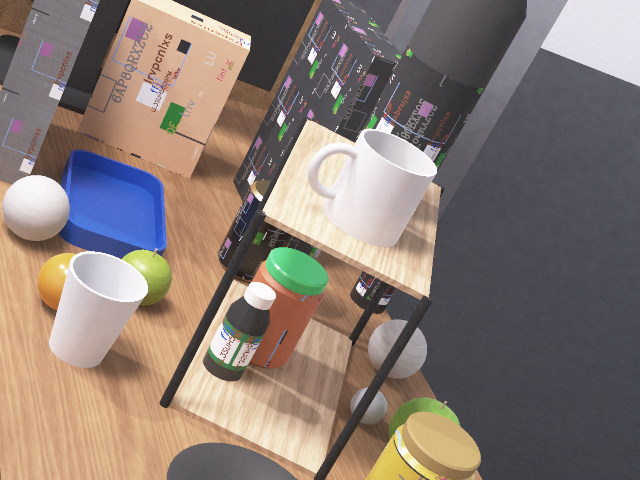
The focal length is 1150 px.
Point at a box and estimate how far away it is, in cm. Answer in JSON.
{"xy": [165, 84], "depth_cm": 151.4}
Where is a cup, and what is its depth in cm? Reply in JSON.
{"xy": [92, 311], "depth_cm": 107.4}
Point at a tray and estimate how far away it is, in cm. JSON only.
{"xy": [112, 206], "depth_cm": 140.8}
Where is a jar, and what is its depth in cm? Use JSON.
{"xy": [428, 451], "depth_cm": 103.5}
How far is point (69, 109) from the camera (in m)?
1.590
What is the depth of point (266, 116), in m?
1.586
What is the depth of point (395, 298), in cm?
304.0
